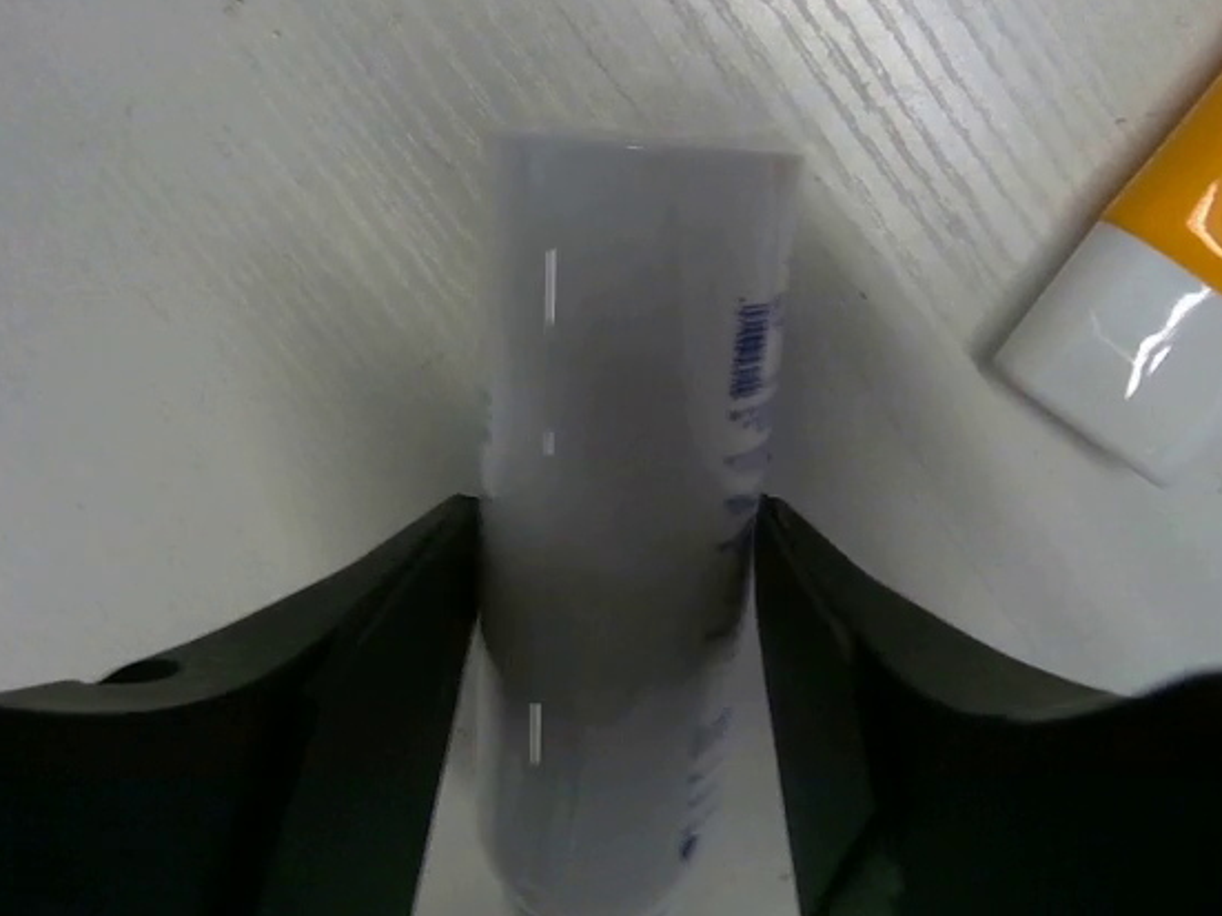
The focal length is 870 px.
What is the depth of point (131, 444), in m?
0.167
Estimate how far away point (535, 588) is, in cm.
13.0
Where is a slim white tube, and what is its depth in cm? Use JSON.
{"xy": [639, 251], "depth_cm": 11.0}
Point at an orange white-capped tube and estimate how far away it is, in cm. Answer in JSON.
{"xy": [1220, 262], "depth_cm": 12.2}
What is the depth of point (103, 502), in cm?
17.2
